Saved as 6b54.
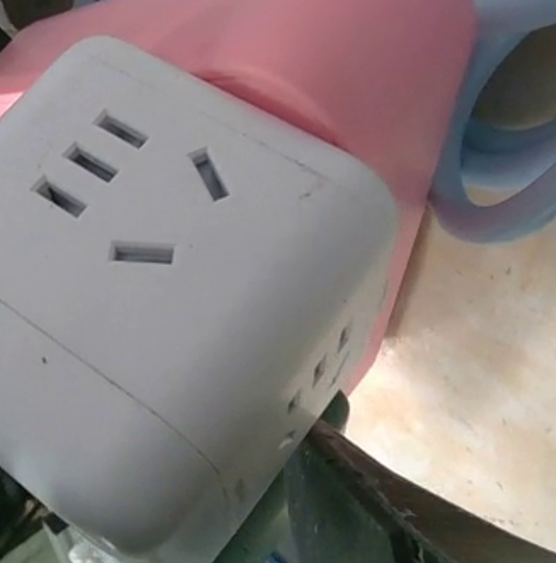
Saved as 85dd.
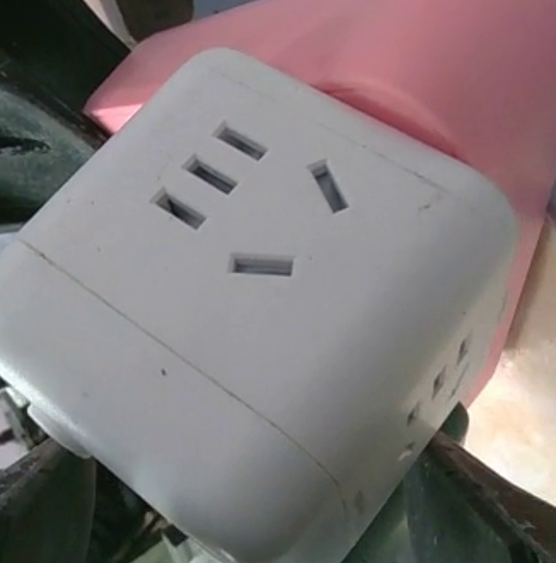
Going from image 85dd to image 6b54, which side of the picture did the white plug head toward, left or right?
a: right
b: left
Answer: b
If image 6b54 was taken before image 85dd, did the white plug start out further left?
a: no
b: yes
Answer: b
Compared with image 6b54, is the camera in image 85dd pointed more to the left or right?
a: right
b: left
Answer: b
